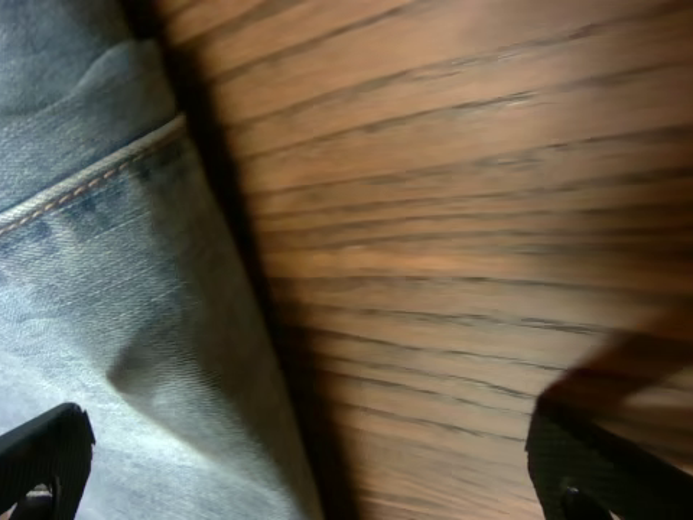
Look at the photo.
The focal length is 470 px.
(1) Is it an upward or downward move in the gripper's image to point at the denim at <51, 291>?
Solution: It has to go up to point at the denim at <51, 291>.
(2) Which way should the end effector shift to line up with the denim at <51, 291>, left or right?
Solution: Going by the photo, left.
